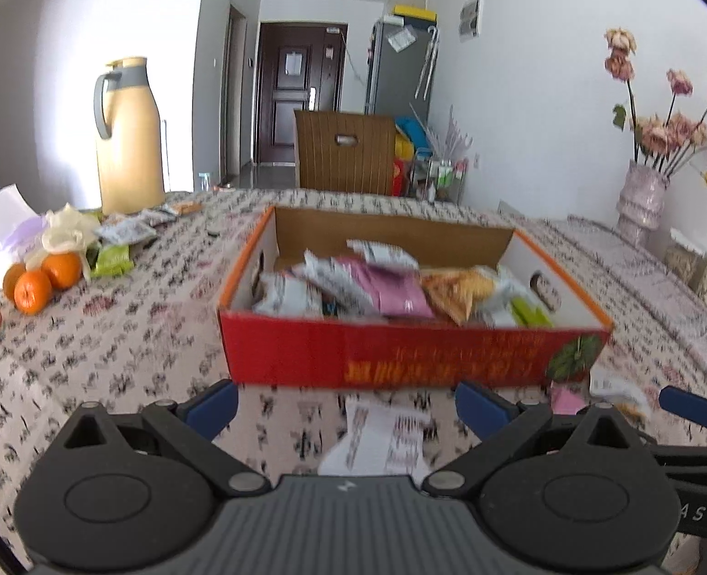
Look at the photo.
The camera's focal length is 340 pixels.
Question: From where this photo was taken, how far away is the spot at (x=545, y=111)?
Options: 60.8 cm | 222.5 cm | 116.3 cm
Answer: 116.3 cm

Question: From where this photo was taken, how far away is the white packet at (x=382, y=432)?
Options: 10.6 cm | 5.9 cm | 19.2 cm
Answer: 19.2 cm

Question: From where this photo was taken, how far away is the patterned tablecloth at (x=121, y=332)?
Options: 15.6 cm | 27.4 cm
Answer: 27.4 cm

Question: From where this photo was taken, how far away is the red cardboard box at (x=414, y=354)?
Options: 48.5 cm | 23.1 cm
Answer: 23.1 cm

